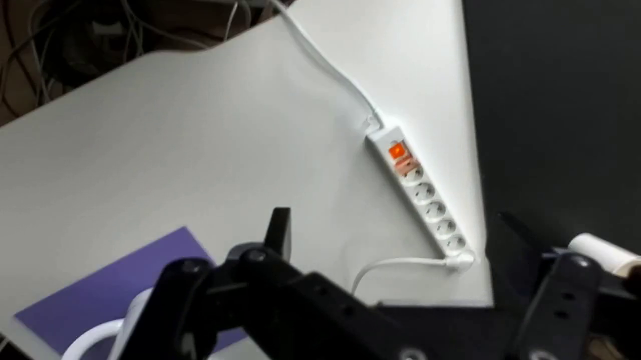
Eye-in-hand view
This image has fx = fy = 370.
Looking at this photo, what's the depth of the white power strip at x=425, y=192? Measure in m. Around 0.622 m
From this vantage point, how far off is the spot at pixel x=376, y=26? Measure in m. Around 0.534 m
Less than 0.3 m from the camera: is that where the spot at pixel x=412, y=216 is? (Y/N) N
